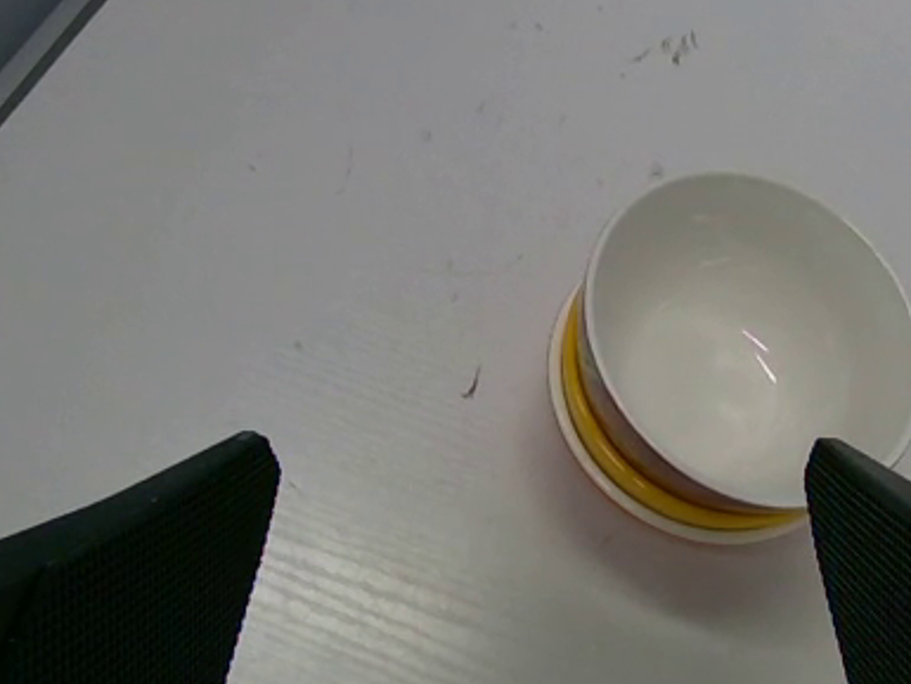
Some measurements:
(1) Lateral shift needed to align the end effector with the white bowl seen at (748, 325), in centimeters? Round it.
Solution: 7 to the right
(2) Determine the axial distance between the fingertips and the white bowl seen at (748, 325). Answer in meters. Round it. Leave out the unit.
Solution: 0.14
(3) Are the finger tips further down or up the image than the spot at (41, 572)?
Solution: up
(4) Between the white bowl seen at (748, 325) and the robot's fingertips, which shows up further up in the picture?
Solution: the white bowl seen at (748, 325)
